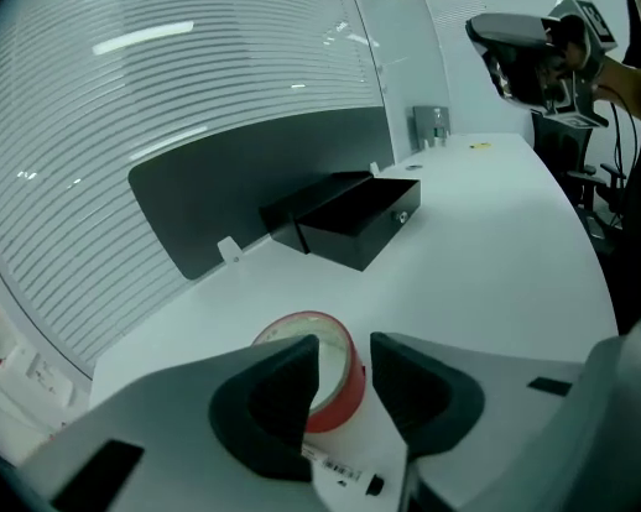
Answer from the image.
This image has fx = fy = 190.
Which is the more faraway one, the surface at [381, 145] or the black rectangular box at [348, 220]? The surface at [381, 145]
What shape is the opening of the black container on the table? The opening of the black container is rectangular.
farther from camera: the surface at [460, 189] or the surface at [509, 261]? The surface at [460, 189]
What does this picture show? A gripper with dark fingertips is over a white table holding a red roll of tape and an open black box, with a second handheld device at the upper right.
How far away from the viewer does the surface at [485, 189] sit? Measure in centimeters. Approximately 32 cm
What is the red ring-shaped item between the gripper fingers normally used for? Sticking or sealing things
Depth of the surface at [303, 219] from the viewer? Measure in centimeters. Approximately 31 cm
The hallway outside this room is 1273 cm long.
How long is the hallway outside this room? 1273 cm
